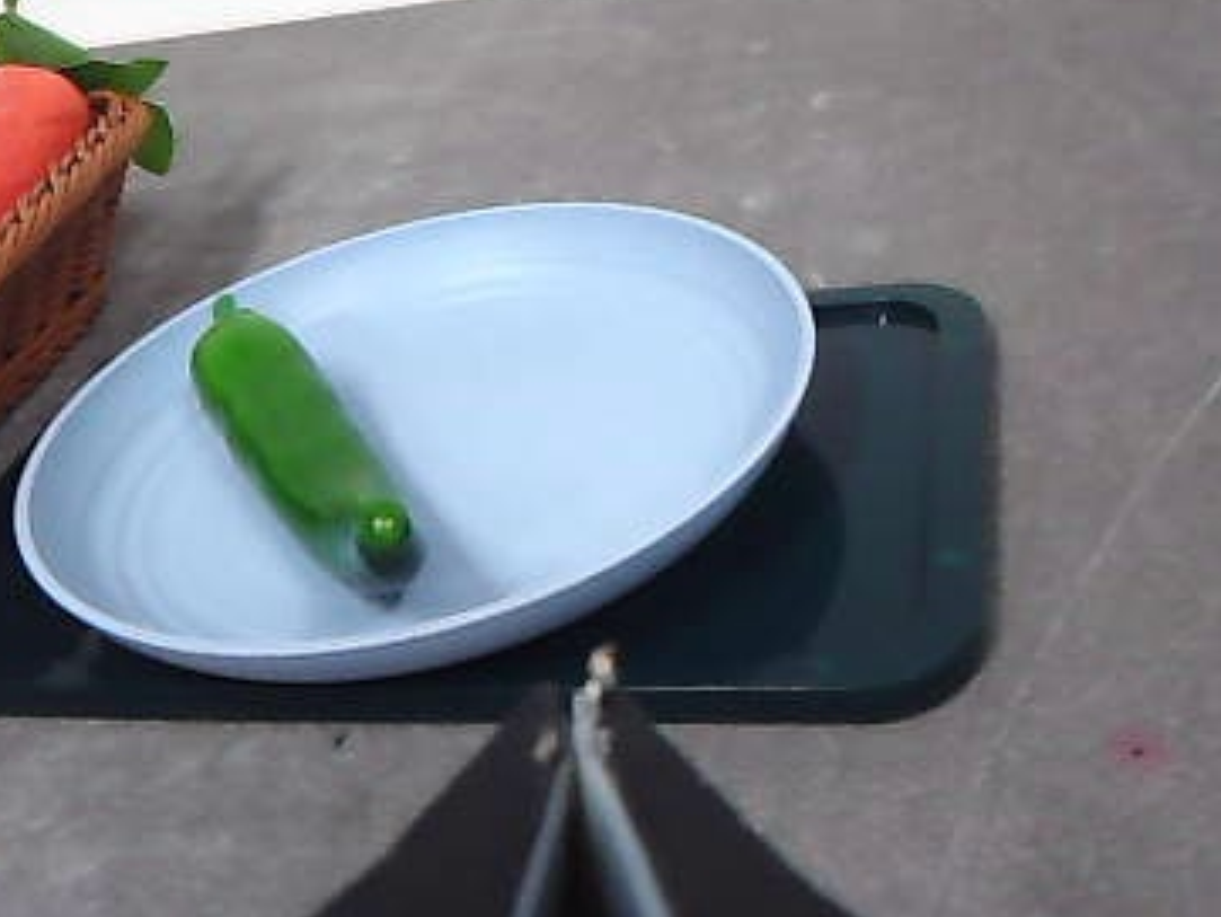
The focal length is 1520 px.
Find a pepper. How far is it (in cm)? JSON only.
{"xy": [289, 428], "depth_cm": 36.0}
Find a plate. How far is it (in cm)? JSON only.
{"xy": [573, 384], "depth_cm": 40.4}
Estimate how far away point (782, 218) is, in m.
0.484
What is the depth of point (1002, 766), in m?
0.279
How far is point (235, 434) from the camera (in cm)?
37.5
